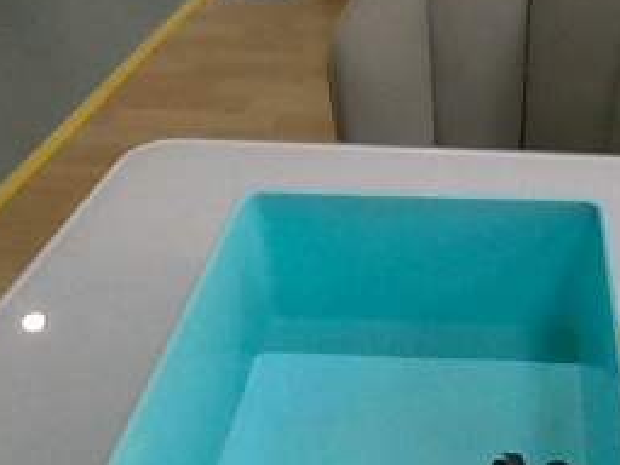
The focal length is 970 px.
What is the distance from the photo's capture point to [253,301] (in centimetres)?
64.5

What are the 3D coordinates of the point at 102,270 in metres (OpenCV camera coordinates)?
(-0.159, 0.030, 0.781)

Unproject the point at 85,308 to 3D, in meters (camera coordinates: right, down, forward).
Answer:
(-0.162, 0.057, 0.737)

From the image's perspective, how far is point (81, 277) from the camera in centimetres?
77.7

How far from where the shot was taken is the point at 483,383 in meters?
0.606

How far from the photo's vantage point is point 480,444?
1.831ft

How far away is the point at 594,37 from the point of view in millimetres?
991

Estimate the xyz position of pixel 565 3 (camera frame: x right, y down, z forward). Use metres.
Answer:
(0.266, -0.238, 0.993)

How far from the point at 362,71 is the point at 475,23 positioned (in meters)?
0.131

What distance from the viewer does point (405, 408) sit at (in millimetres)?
594

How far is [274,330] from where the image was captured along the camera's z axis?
67.6 cm

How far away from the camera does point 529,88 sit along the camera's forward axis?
3.417ft

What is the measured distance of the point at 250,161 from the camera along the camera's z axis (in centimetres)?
95.3
